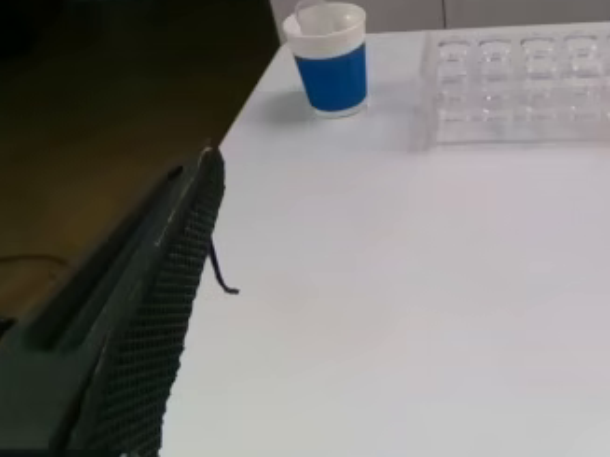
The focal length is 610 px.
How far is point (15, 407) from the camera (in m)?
0.067
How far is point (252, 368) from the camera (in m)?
0.379
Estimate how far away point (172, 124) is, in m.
2.159
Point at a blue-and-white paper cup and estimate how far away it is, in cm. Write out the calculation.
Pixel: (329, 55)
Opposite edges: (299, 72), (365, 50)
Size in pixels = √((365 - 299)² + (72 - 50)²) = 70 px
Real size ≈ 6.5 cm
Distance from the camera = focal length · real size / size in pixels = 610 · 6.5 / 70 = 56.6 cm
